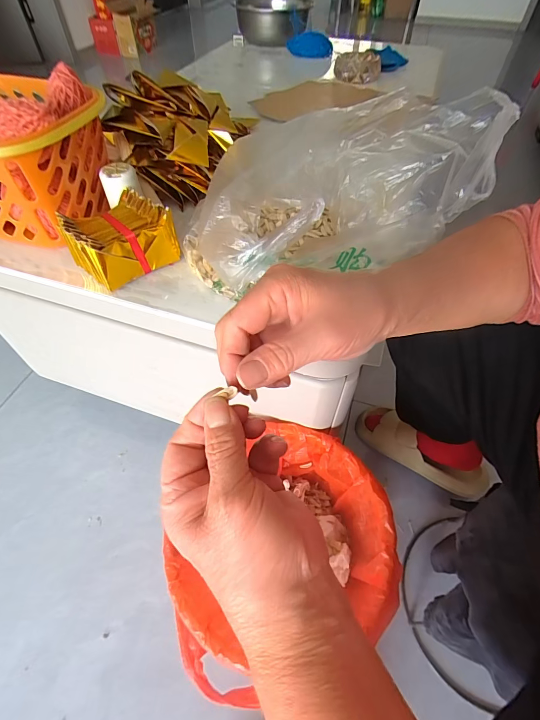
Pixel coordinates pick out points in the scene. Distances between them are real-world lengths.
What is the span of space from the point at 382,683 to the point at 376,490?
315mm

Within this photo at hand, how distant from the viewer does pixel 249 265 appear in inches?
13.16

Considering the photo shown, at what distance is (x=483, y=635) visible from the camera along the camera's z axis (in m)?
0.39

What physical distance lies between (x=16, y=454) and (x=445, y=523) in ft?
2.95

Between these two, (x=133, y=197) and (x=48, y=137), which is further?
(x=133, y=197)

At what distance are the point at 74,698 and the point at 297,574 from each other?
2.087ft

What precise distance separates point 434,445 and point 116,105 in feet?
2.64

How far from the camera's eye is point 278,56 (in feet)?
3.76

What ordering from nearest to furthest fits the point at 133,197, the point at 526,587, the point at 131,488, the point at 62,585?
the point at 526,587, the point at 133,197, the point at 62,585, the point at 131,488

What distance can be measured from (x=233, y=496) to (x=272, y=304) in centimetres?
10.8

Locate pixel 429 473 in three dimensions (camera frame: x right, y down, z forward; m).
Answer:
(0.319, 0.226, 0.704)

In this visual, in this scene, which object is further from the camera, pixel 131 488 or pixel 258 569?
pixel 131 488

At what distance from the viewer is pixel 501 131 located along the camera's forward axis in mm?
356

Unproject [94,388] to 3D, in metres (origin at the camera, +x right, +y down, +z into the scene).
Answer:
(-0.358, 0.060, 0.722)

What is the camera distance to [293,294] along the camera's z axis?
0.686ft

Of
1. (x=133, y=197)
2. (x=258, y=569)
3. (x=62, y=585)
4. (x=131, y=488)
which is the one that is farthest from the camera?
(x=131, y=488)

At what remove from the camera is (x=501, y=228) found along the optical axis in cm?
30.4

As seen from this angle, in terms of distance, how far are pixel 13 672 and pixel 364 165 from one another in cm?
89.6

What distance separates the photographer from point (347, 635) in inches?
6.69

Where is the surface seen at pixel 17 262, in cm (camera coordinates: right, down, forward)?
(-35.9, -13.9, 50.4)

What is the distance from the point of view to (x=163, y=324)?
44.8 cm

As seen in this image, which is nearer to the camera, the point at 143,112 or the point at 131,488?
the point at 143,112

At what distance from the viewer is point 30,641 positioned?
0.58 metres
